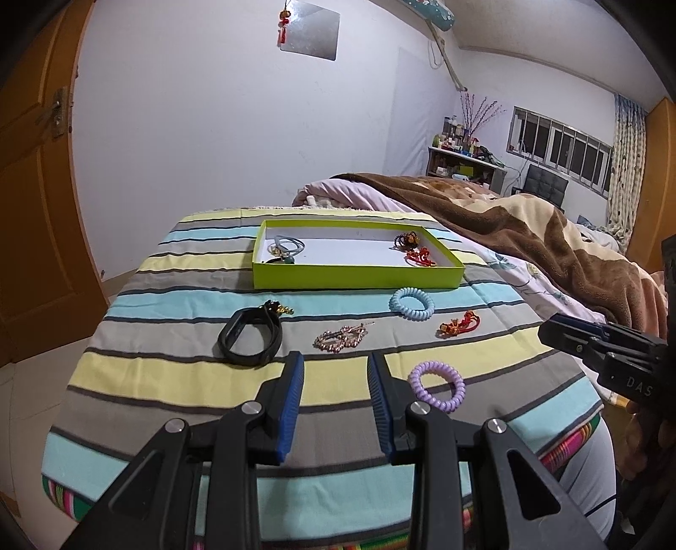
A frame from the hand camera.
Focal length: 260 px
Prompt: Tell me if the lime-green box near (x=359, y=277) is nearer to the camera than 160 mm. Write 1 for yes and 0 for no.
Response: 0

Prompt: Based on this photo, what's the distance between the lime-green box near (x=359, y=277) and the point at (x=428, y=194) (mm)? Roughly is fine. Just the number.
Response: 704

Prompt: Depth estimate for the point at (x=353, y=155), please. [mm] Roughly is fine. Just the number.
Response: 1662

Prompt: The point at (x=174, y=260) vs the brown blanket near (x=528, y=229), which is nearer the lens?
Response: point at (x=174, y=260)

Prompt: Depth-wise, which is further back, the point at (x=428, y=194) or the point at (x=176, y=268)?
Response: point at (x=428, y=194)

